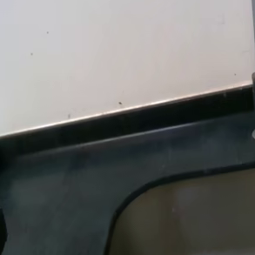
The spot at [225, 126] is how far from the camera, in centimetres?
Close to 44.3 centimetres.
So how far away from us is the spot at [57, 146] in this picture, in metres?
That's 0.533 metres.
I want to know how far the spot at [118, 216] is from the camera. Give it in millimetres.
It's 336 millimetres away.
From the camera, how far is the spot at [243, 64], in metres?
Depth: 0.446 metres.
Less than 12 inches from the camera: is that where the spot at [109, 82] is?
No.
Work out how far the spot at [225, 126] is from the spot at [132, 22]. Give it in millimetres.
Around 218 millimetres.
